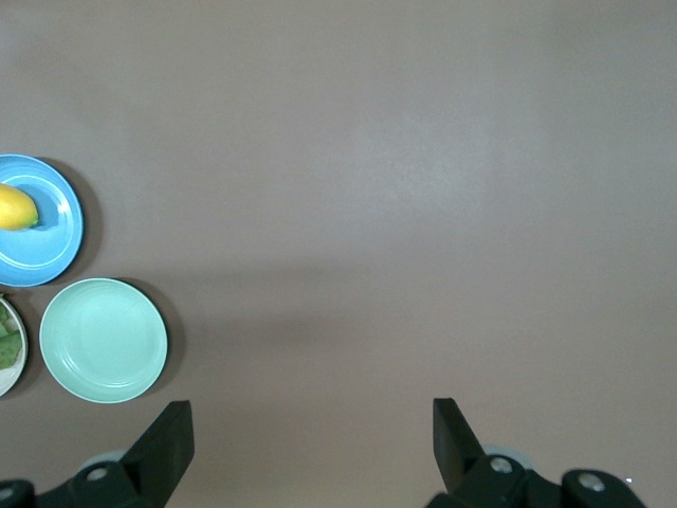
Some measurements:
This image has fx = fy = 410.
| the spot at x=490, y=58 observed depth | 58.0 cm |
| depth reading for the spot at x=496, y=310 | 62.1 cm |
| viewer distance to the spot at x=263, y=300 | 63.4 cm |
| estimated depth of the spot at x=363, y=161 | 60.4 cm |
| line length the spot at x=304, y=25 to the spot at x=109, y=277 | 48.3 cm |
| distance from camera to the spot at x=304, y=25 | 58.5 cm |
